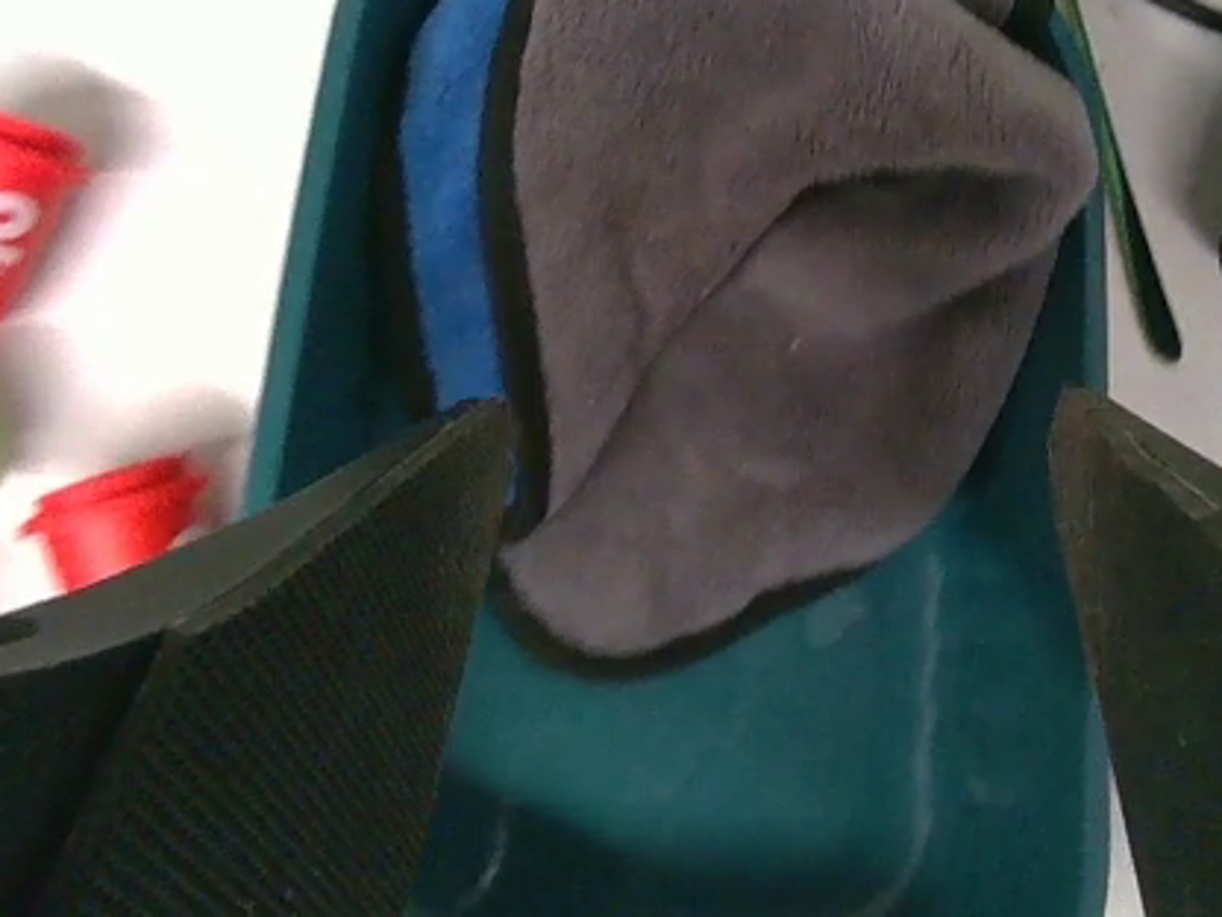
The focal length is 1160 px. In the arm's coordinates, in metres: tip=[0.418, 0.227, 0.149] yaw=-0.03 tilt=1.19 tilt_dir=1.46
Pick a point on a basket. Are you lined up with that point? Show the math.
Basket: pixel (832, 753)
Going straight down, the gripper lands at: (650, 523)
Offset right in the picture ≈ 0.047 m
Offset up in the picture ≈ -0.051 m
Picture right, in the arm's axes = (cos(yaw), sin(yaw)) = (cos(-0.03), sin(-0.03)) = (1.000, -0.030)
Picture up, in the arm's axes = (-sin(yaw), cos(yaw)) = (0.030, 1.000)
Move = offset right · picture right + offset up · picture up = 0.047 · (1.000, -0.030) + (-0.051) · (0.030, 1.000) = (0.045, -0.052) m
New position = tip + move = (0.418, 0.227) + (0.045, -0.052) = (0.463, 0.175) m
Distance to move = √(0.045² + (-0.052)²) = 0.069 m
Lined up (within 0.02 m)? 0.069 ≥ 0.02, so no
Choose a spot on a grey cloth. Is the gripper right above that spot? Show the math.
Grey cloth: pixel (803, 166)
Going straight down, the gripper lands at: (650, 523)
Offset right in the picture ≈ 0.025 m
Offset up in the picture ≈ 0.068 m
Picture right, in the arm's axes = (cos(yaw), sin(yaw)) = (cos(-0.03), sin(-0.03)) = (1.000, -0.030)
Picture up, in the arm's axes = (-sin(yaw), cos(yaw)) = (0.030, 1.000)
Move = offset right · picture right + offset up · picture up = 0.025 · (1.000, -0.030) + 0.068 · (0.030, 1.000) = (0.027, 0.067) m
New position = tip + move = (0.418, 0.227) + (0.027, 0.067) = (0.445, 0.294) m
Distance to move = √(0.027² + 0.067²) = 0.072 m
Lined up (within 0.02 m)? 0.072 ≥ 0.02, so no
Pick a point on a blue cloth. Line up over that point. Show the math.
Blue cloth: pixel (456, 166)
Going straight down, the gripper lands at: (650, 523)
Offset right in the picture ≈ -0.046 m
Offset up in the picture ≈ 0.069 m
Picture right, in the arm's axes = (cos(yaw), sin(yaw)) = (cos(-0.03), sin(-0.03)) = (1.000, -0.030)
Picture up, in the arm's axes = (-sin(yaw), cos(yaw)) = (0.030, 1.000)
Move = offset right · picture right + offset up · picture up = -0.046 · (1.000, -0.030) + 0.069 · (0.030, 1.000) = (-0.044, 0.070) m
New position = tip + move = (0.418, 0.227) + (-0.044, 0.070) = (0.374, 0.297) m
Distance to move = √((-0.044)² + 0.070²) = 0.083 m
Lined up before moving (within 0.02 m)? 0.083 ≥ 0.02, so no
